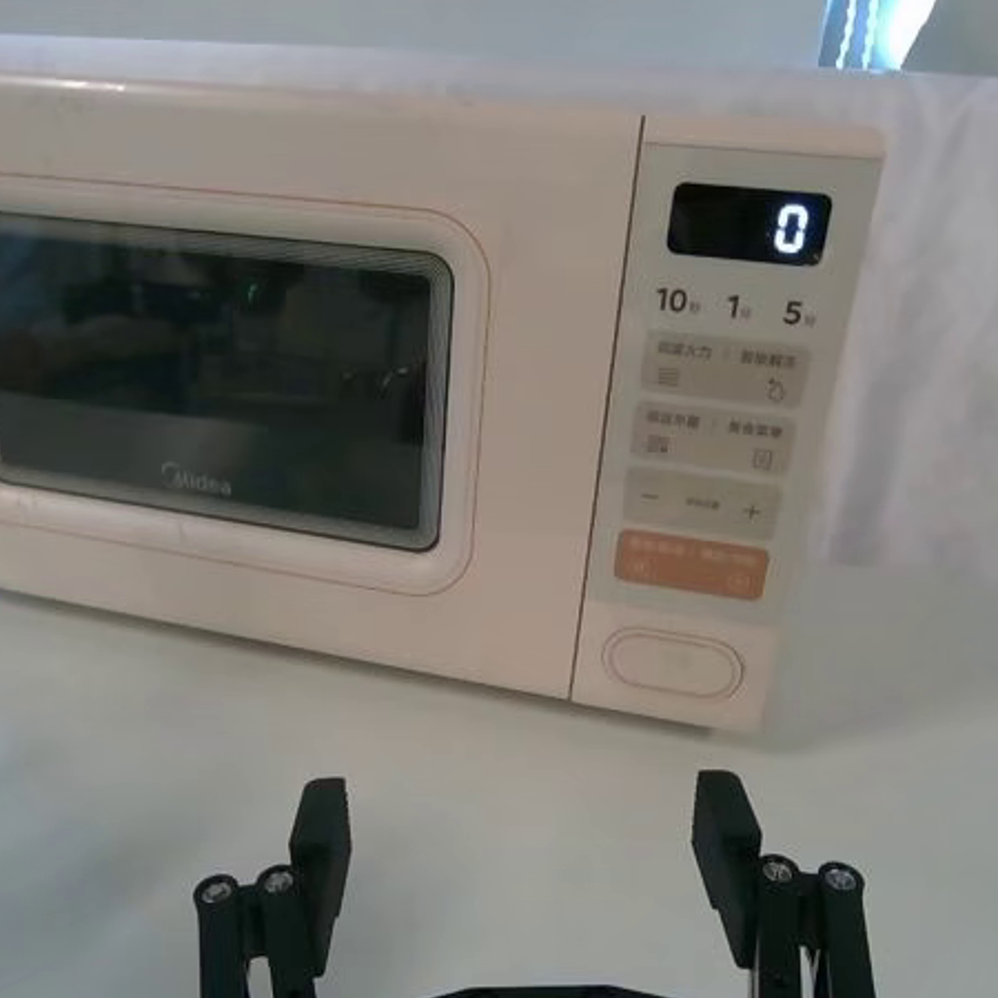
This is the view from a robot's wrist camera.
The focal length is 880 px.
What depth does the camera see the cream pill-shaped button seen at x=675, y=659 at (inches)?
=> 14.5 in
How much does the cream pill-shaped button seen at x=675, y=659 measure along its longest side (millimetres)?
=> 59 mm
